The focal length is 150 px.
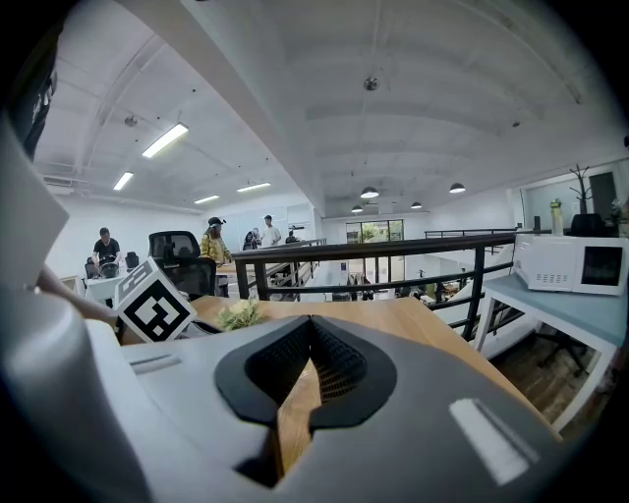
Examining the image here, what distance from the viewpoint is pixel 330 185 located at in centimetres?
621.7

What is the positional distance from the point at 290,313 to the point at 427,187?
7.677 meters

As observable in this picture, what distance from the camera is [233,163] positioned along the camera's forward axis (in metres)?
4.092

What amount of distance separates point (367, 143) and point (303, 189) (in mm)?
2399

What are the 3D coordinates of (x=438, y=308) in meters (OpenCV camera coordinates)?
(0.784, 0.387, 0.730)

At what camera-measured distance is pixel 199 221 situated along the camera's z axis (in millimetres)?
5889

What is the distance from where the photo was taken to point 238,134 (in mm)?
2856

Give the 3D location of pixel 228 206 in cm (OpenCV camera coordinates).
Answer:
(-354.4, -169.0, 559.1)

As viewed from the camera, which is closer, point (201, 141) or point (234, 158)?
point (201, 141)

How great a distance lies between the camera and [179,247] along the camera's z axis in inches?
28.45

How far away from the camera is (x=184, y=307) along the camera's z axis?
0.431 feet

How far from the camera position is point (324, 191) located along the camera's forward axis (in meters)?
6.514

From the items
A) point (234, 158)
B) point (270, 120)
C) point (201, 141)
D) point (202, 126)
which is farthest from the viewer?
point (234, 158)

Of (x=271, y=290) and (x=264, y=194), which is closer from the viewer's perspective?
(x=271, y=290)

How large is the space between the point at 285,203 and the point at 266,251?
5020 millimetres

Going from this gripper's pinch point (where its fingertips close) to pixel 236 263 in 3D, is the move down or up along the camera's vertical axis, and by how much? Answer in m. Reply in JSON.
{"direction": "down", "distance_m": 0.052}

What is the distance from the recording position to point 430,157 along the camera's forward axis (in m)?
3.883

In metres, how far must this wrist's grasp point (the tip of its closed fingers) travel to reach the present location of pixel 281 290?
0.783

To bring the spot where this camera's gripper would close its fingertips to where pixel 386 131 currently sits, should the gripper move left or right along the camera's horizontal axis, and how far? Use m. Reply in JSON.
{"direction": "right", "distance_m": 1.879}

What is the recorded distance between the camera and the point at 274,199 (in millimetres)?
5499

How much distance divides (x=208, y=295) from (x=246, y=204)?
5423 mm

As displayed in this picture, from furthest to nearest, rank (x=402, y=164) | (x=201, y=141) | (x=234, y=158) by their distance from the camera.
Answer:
1. (x=402, y=164)
2. (x=234, y=158)
3. (x=201, y=141)

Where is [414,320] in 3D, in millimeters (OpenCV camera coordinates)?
(355, 260, 436)

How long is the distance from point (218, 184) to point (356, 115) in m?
5.386

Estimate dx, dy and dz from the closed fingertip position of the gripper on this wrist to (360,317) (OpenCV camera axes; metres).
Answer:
(0.184, 0.217, 0.417)

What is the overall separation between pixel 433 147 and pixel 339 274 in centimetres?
672.7

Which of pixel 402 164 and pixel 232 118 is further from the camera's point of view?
pixel 402 164
